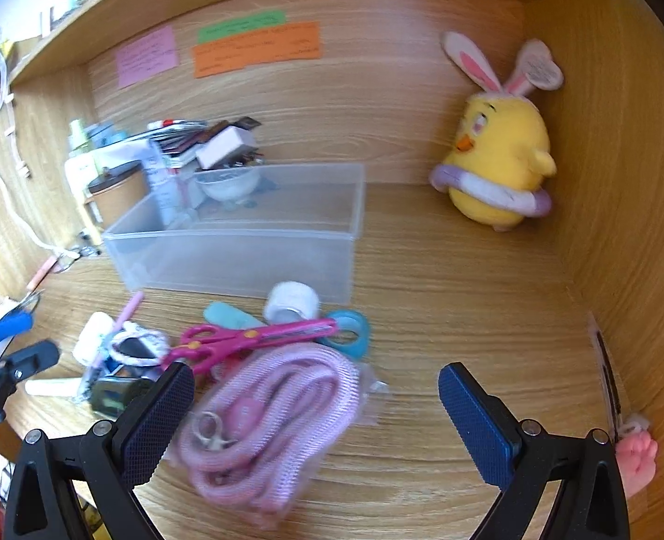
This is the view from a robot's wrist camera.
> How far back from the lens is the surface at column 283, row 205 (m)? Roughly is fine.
Approximately 0.36 m.
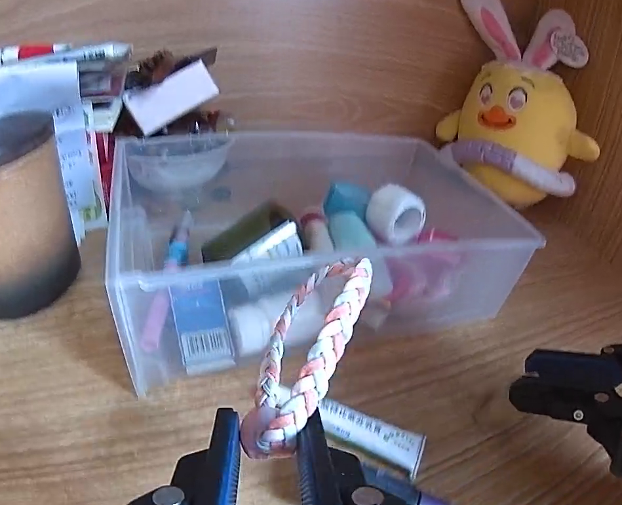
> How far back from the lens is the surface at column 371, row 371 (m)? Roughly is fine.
Approximately 0.22 m.
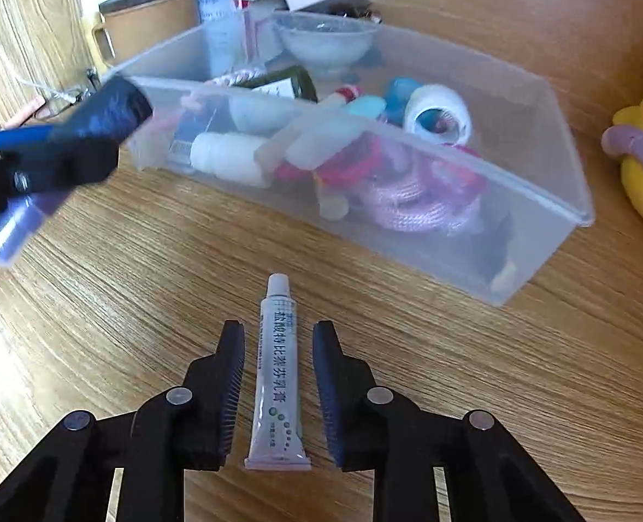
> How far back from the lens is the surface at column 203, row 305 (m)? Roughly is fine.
Approximately 0.15 m.
